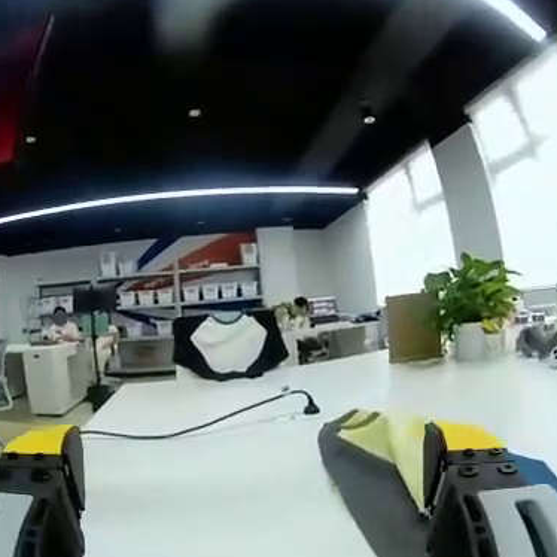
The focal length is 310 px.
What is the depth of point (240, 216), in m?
5.234
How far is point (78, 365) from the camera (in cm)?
338.5
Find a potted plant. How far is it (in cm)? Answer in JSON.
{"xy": [475, 292], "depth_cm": 83.6}
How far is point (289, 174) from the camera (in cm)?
380.3
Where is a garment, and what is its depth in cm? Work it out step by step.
Pixel: (243, 346)
Opposite edges: (175, 351), (283, 341)
Size in pixels = √((283 - 175)² + (351 - 341)²) = 108 px
True size ≈ 45.7 cm
Depth = focal length × true size / size in pixels = 310 × 45.7 / 108 = 131.2 cm
